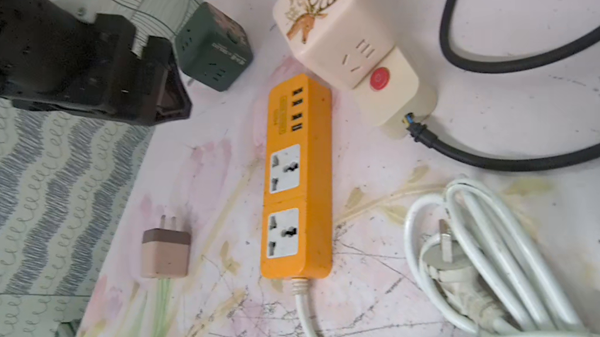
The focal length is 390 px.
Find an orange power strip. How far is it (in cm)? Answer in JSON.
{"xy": [296, 255], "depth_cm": 29.4}
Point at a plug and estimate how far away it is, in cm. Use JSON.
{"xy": [163, 240], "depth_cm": 40.2}
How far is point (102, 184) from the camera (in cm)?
55.4
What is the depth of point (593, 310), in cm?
20.5
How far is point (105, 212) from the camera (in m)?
0.567
